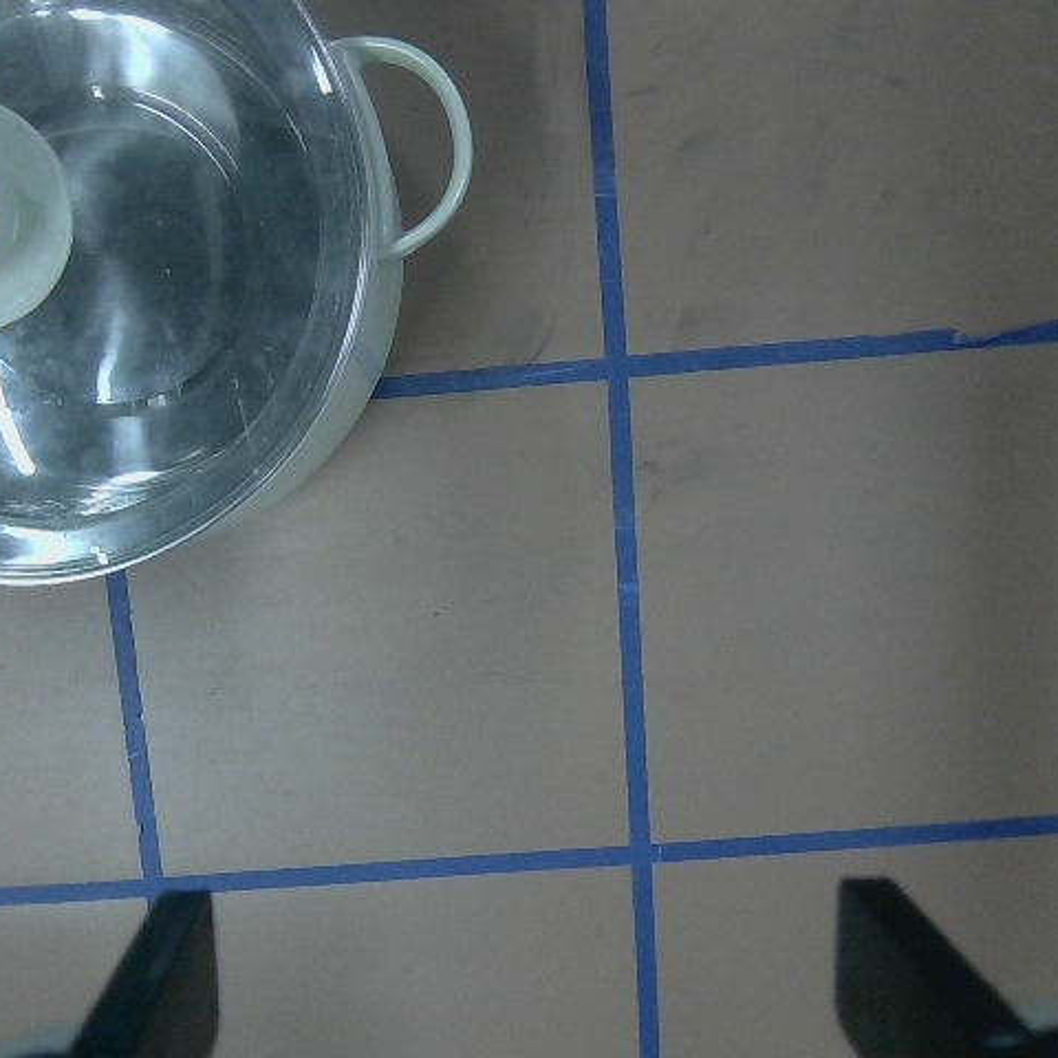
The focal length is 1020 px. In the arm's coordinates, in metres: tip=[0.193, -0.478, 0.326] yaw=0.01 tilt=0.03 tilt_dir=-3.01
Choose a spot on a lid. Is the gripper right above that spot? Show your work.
Lid: pixel (47, 241)
Going straight down, the gripper lands at: (491, 585)
Offset right in the image ~ -0.134 m
Offset up in the image ~ 0.132 m
Image right, in the arm's axes = (cos(yaw), sin(yaw)) = (cos(0.01), sin(0.01)) = (1.000, 0.010)
Image up, in the arm's axes = (-sin(yaw), cos(yaw)) = (-0.010, 1.000)
Move = offset right * image right + offset up * image up = -0.134 * (1.000, 0.010) + 0.132 * (-0.010, 1.000) = (-0.135, 0.131) m
Goal = tip + move = (0.193, -0.478) + (-0.135, 0.131) = (0.058, -0.347) m
Distance to move = sqrt((-0.135)**2 + 0.131**2) = 0.188 m
Lined up (within 0.02 m)? 0.188 >= 0.02, so no
